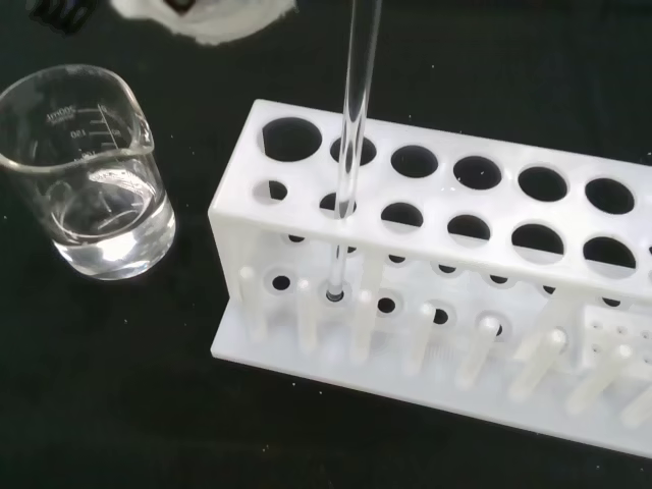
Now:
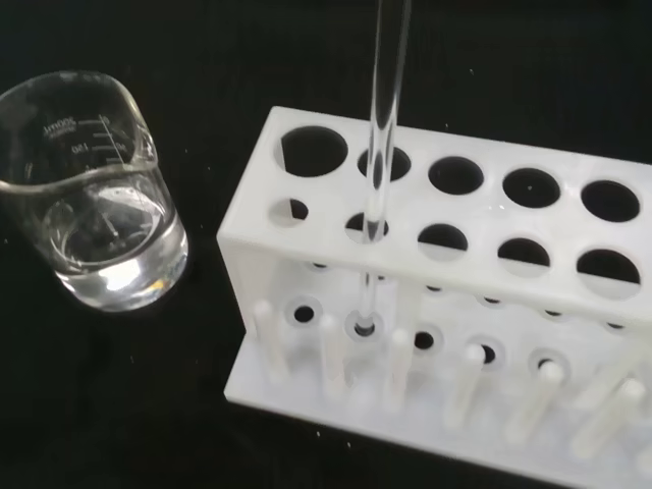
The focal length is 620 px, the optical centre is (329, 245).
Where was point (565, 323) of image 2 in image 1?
[508, 289]
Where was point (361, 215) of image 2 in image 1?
[333, 195]
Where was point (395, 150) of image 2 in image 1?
[364, 139]
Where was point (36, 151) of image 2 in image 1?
[39, 135]
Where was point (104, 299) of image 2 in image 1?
[99, 268]
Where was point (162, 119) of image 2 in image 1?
[147, 105]
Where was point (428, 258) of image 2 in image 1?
[389, 231]
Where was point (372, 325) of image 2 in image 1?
[341, 292]
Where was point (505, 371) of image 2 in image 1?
[456, 330]
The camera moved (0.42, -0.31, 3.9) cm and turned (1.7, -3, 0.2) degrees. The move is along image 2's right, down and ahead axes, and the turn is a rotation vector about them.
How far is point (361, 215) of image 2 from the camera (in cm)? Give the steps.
Match in image 1: (333, 195)
Lens distortion: small
With the camera's turn undone = (333, 195) rotated by (-1.7, 3, -0.2) degrees = (365, 213)
Shift in x = 365 - 361 = 4 px, too small to triangulate
Depth ~ 23.7 cm
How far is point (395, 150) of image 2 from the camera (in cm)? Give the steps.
Match in image 1: (364, 139)
Lens distortion: small
With the camera's turn undone = (364, 139) rotated by (-1.7, 3, -0.2) degrees = (396, 157)
Shift in y = 157 - 150 = 7 px, too small to triangulate
Depth ~ 25.2 cm
